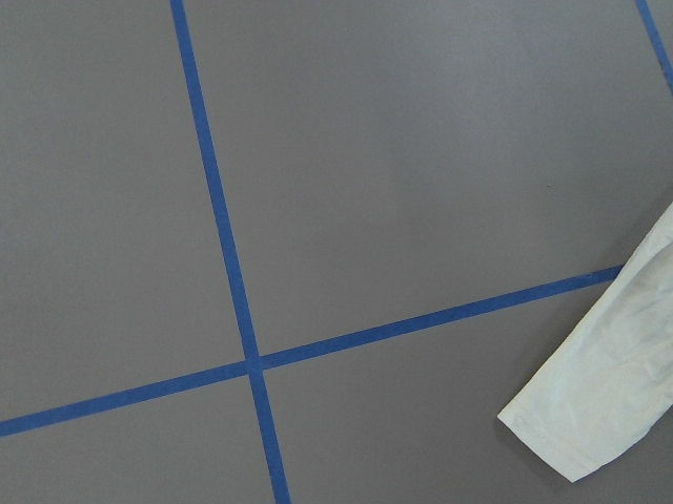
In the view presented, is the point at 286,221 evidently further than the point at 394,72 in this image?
No

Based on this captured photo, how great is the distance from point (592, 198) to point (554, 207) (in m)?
0.034

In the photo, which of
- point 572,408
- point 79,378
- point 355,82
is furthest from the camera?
point 355,82

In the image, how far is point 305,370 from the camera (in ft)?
1.139

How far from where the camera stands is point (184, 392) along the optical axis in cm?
33.7

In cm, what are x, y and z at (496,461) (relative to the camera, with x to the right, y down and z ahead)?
(11.4, 14.8, 34.9)

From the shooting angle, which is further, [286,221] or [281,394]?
[286,221]

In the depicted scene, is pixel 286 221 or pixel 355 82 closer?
pixel 286 221

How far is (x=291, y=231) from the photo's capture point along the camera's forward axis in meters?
0.365

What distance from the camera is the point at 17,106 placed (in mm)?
362

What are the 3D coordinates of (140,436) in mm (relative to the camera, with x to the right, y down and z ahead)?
(-132, 122, 329)

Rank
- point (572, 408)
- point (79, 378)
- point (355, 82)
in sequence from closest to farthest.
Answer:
point (79, 378) → point (572, 408) → point (355, 82)

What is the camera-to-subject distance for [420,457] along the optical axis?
1.128 ft

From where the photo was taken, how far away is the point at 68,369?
332 mm

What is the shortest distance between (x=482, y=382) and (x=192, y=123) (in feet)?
0.954

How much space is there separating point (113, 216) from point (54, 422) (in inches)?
5.71

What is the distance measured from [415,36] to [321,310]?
24.1 centimetres

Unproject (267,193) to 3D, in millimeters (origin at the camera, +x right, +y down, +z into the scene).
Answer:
(-52, -46, 368)

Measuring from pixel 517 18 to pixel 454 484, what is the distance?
0.380 m

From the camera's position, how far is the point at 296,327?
1.156ft

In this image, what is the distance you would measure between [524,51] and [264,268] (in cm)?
28.5

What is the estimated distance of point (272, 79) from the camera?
386mm

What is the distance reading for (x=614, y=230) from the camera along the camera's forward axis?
39.1 centimetres
